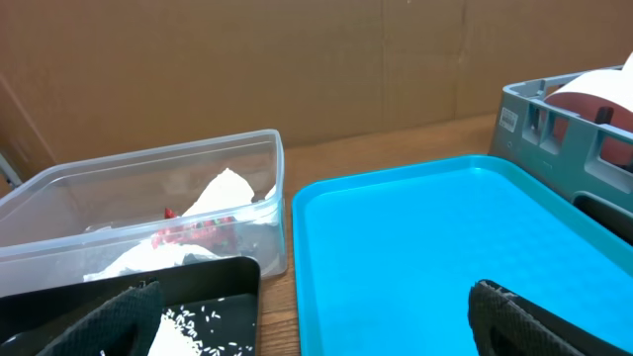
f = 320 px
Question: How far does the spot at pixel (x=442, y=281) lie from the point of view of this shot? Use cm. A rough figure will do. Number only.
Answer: 30

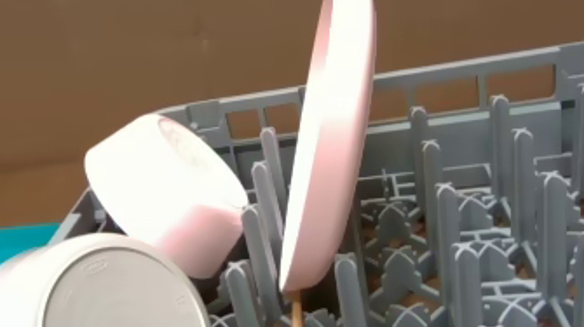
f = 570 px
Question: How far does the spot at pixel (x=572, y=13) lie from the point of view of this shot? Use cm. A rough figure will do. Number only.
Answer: 55

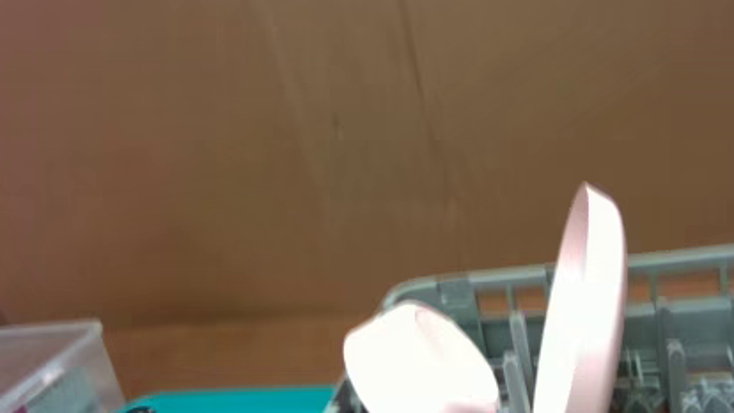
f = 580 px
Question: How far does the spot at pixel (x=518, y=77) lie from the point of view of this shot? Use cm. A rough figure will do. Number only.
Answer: 55

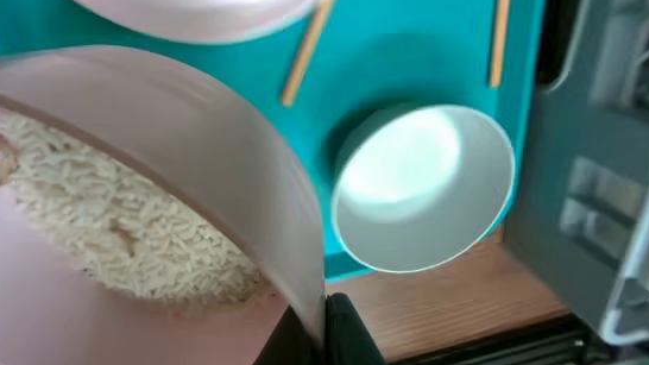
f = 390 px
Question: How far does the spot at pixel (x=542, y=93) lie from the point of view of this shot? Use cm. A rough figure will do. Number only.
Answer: 26

